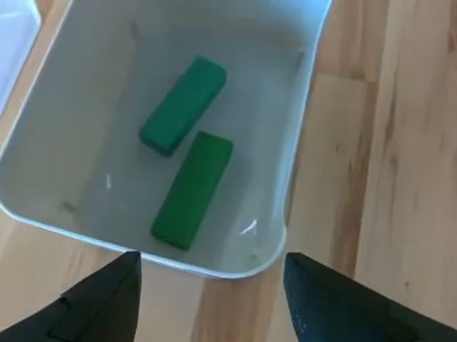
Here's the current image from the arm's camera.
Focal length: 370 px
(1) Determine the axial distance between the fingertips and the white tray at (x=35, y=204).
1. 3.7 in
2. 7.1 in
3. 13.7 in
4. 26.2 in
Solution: 1
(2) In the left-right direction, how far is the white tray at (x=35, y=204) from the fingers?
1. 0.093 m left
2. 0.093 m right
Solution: 1
